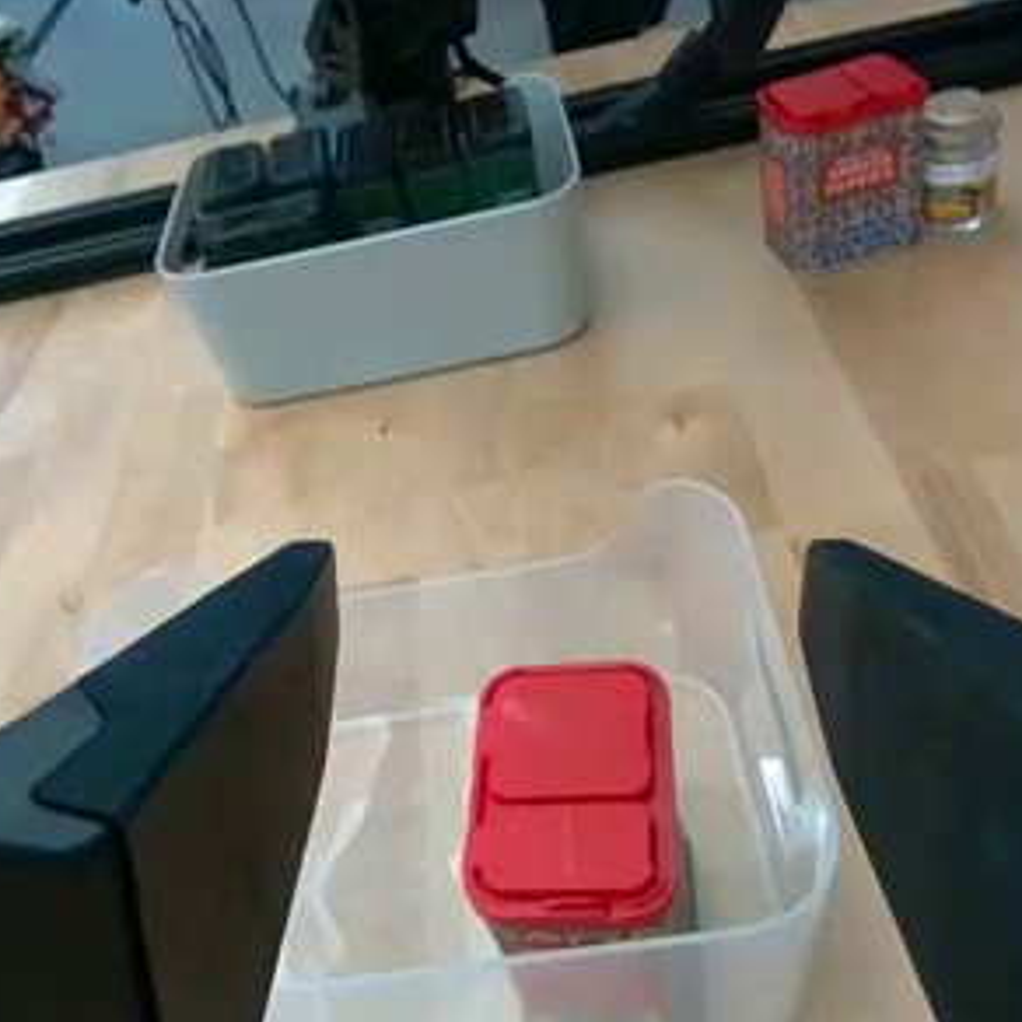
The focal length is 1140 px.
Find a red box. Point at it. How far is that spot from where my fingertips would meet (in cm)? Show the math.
Where the fingertips would meet: pixel (562, 608), depth ≈ 11.0 cm
Red box: pixel (575, 876), depth ≈ 24.5 cm
Ahead = object depth - fingertip depth = 24.5 - 11.0 = 13.5 cm
Right of the fingertips ≈ 1.6 cm
Down from the fingertips ≈ 8.2 cm
Straight-line distance = √(ahead² + right² + down²) = √(13.5² + 1.6² + 8.2²) = 15.9 cm
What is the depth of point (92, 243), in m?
0.696
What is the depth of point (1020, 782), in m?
0.070
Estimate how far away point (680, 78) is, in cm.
63.7
